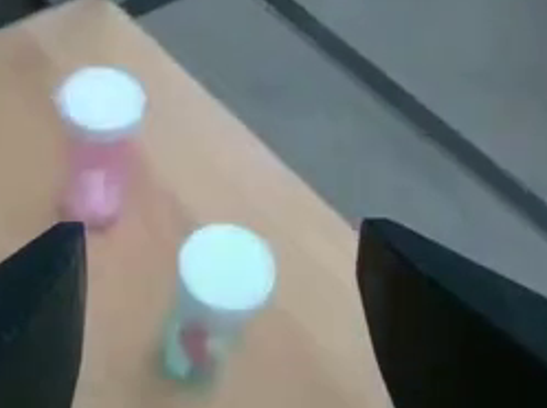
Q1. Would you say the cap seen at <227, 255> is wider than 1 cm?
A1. Yes.

